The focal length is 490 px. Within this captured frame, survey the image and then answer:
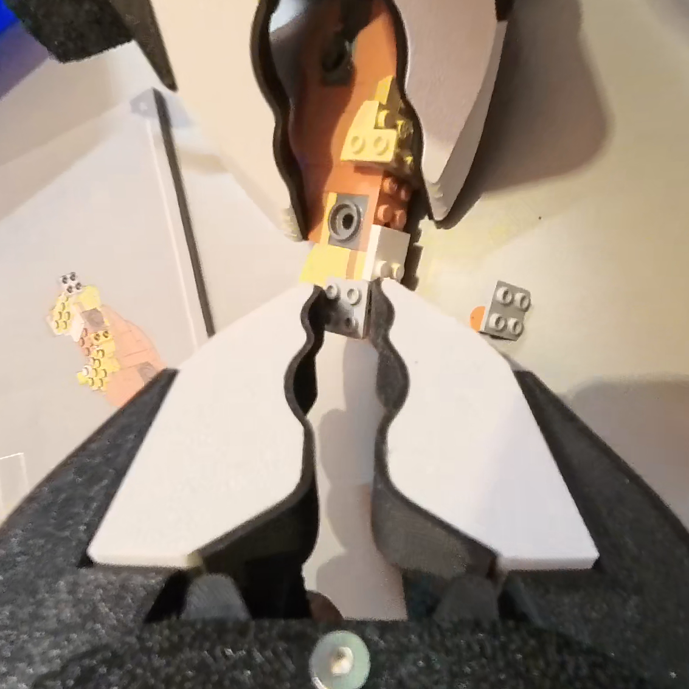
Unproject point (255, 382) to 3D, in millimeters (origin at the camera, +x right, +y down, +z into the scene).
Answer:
(-16, 7, 91)

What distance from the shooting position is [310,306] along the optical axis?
0.12m

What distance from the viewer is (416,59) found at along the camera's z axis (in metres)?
0.12

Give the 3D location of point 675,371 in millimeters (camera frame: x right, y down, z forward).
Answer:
(94, 8, 139)

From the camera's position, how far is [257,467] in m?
0.07

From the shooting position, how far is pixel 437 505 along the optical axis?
69mm

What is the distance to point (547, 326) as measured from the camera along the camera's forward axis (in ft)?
0.49

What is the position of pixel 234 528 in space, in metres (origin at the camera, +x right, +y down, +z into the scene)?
(-0.015, 0.025, 0.067)

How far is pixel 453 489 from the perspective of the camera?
0.07 m

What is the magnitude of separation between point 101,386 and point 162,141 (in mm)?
102

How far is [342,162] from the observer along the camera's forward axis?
0.453ft

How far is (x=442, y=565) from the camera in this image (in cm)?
6.8

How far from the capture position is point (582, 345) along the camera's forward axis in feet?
0.48

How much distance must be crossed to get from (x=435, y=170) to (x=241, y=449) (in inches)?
3.74
